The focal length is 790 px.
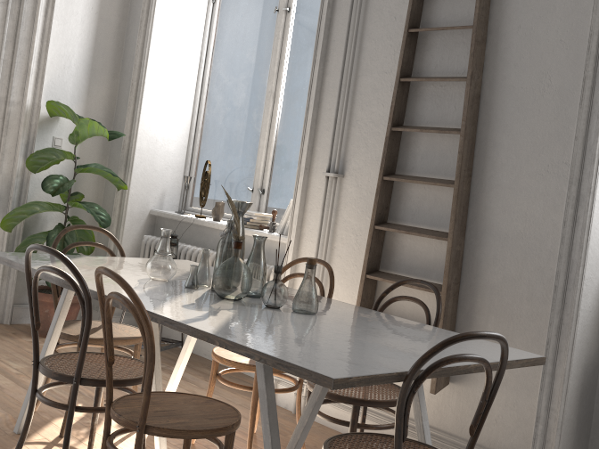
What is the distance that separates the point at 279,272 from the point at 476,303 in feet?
3.68

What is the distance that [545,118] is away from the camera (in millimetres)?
3506

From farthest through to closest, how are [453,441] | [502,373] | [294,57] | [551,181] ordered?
[294,57], [453,441], [551,181], [502,373]

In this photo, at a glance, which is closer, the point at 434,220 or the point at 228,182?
the point at 434,220

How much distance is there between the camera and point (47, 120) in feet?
19.2

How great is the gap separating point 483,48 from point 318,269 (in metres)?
1.54

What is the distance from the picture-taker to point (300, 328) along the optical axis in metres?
2.72

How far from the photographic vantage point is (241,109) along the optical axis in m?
5.89

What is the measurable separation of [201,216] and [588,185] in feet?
10.2

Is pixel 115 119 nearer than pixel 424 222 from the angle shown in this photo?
No

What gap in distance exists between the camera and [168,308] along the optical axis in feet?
9.06

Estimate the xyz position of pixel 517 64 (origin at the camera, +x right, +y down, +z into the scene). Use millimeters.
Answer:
(1020, -748, 3626)

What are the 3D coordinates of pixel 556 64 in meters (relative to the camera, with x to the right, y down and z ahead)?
(1.16, -0.72, 3.48)

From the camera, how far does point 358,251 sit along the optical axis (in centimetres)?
427

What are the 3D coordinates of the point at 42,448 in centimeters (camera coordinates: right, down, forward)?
(-109, 95, 348)

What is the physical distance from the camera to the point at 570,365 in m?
3.35

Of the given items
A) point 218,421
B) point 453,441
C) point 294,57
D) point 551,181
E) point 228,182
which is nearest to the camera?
point 218,421

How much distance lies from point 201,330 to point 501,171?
1.82m

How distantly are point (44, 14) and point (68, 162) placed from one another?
108 cm

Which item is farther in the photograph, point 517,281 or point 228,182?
point 228,182

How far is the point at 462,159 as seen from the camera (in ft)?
12.1

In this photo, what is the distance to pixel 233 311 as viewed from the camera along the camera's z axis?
2888 millimetres

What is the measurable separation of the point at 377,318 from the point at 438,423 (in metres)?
0.94
